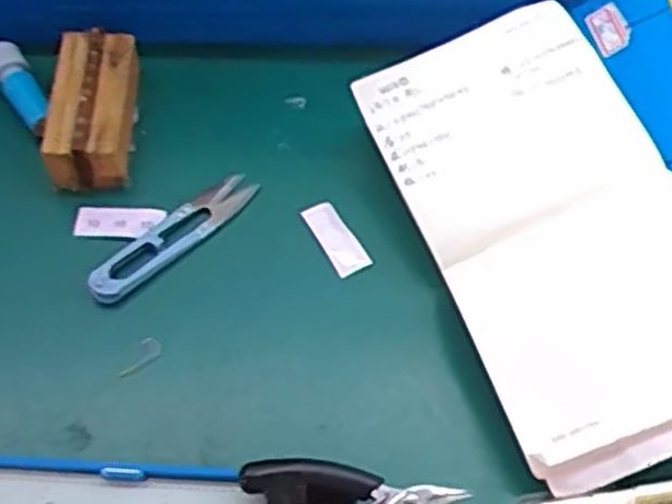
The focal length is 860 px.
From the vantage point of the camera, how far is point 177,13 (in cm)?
55.8

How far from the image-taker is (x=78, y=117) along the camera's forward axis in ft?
1.506

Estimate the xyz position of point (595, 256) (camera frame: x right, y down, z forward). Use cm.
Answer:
(12.7, 0.2, 41.6)

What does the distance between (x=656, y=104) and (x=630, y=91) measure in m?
0.015

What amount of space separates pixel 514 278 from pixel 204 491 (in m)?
0.179

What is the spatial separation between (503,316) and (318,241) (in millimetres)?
110

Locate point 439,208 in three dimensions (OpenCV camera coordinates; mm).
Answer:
(53, -22, 444)

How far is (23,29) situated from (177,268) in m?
0.211

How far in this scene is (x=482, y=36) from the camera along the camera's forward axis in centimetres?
46.7

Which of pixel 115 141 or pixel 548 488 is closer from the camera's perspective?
pixel 548 488

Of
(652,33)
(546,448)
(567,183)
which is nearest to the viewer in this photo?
(546,448)

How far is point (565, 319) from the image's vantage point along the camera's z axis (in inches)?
16.12

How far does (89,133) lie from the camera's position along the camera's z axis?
0.456 m

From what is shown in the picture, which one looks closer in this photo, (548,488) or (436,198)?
(548,488)

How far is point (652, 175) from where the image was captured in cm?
42.5

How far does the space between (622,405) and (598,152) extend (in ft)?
0.433

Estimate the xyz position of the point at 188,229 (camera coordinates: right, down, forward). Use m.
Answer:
(-0.078, -0.012, 0.457)

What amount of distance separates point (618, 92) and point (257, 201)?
0.203 metres

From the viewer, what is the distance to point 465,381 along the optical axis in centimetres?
42.3

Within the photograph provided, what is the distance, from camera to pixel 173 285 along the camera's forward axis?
1.457 feet

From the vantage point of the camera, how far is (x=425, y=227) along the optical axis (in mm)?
443

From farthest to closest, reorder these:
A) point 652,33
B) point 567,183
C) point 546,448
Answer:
point 652,33
point 567,183
point 546,448

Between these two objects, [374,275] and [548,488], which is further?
[374,275]
